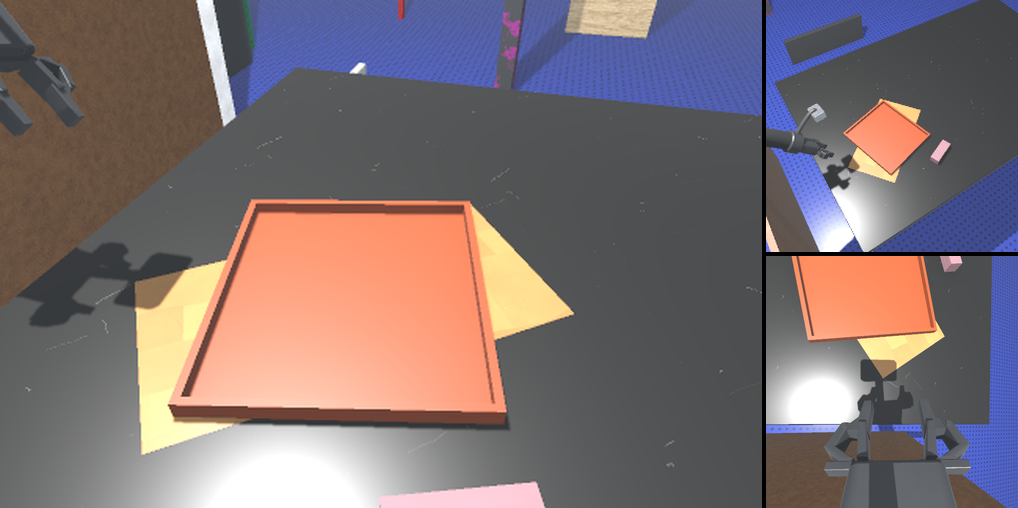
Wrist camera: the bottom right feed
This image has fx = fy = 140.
How much further away from here is the tray near (863, 296) than the spot at pixel (782, 412)? Measure in centimetres. Tell me briefly.
Estimated 5.1 centimetres.
How much further away from here is the spot at pixel (993, 390) than the spot at pixel (914, 277)? Measure in centimetres. Tell me briefly.
Estimated 93.4 centimetres.
How much further away from here is the spot at pixel (891, 315) than the spot at pixel (819, 362)? Measure in centimetres. Tell me briefly.
Estimated 4.6 centimetres.
If you stretched a string from the tray near (863, 296) straight to the spot at pixel (890, 405), how long would it be? Measure in centimetres. Tell me briefly.
Looks like 24.4 centimetres.
Could you tell me how far apart the spot at pixel (914, 277) and the spot at pixel (806, 273) really are? Measure in centimetres. Tell me briefly.
Around 23.8 centimetres, point to point.
I'd like the distance from the camera to the spot at pixel (806, 273). Measure in centimetres. Tell me briefly.
Roughly 27.2 centimetres.
How much distance lies between the spot at pixel (993, 390) and the spot at pixel (782, 412), point to point? Measure in centimetres. Tell me briefly.
Best guess: 153.0 centimetres.
